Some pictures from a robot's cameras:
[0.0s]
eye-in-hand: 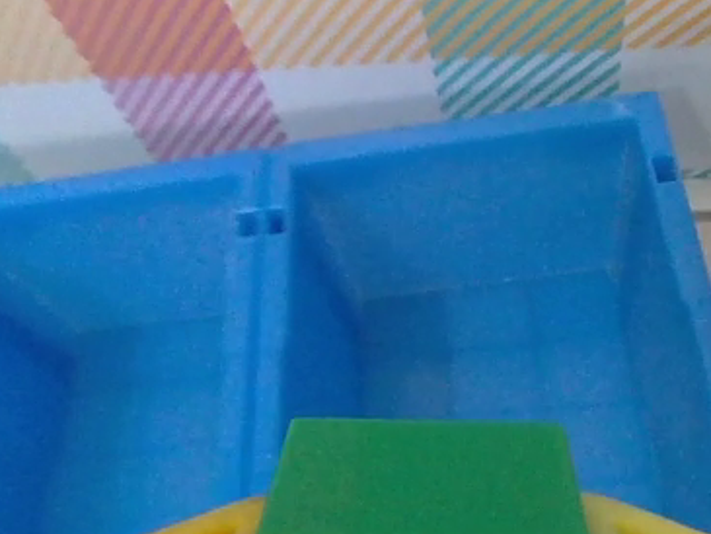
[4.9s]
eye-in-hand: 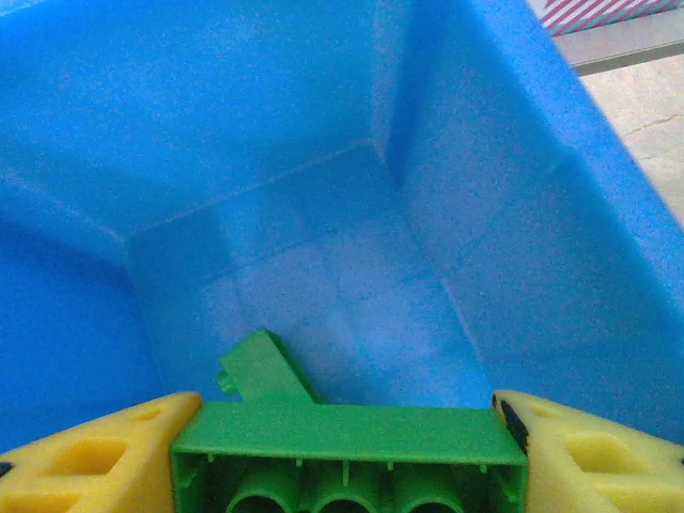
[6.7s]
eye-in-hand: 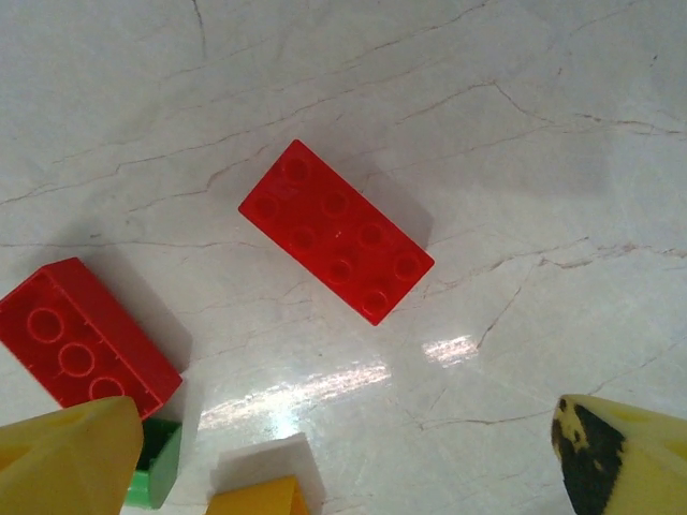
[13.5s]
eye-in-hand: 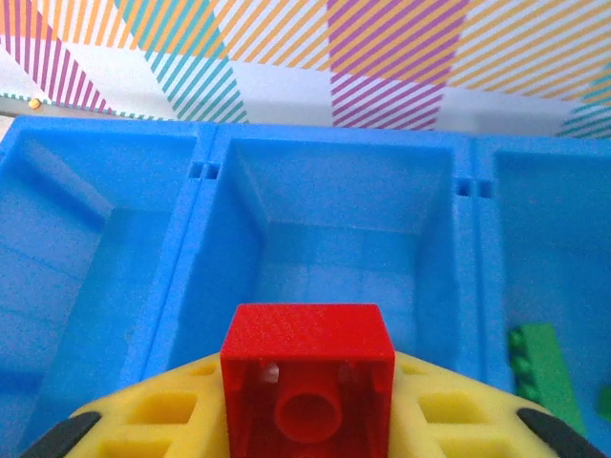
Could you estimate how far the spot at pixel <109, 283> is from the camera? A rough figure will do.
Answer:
319mm.
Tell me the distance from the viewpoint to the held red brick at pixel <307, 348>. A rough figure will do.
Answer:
68mm.
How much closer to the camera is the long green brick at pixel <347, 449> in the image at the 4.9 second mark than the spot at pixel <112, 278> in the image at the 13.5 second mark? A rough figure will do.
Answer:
248mm.
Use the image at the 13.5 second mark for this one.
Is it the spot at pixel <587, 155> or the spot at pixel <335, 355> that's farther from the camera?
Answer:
The spot at pixel <587, 155>.
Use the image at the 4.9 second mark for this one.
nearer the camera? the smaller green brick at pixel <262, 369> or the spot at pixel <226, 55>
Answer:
The spot at pixel <226, 55>.
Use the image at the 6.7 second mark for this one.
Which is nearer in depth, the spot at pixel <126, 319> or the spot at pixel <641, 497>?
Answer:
The spot at pixel <641, 497>.
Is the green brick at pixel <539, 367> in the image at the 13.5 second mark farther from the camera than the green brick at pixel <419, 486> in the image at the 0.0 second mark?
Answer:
Yes.
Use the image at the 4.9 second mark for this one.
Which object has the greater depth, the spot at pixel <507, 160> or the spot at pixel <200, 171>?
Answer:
The spot at pixel <200, 171>.
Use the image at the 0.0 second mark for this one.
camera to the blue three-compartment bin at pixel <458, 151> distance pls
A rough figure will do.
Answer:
293mm.
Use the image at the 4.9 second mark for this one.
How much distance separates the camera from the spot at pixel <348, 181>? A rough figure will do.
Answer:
193mm.
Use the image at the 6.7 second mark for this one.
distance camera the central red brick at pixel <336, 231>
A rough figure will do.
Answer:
142mm.
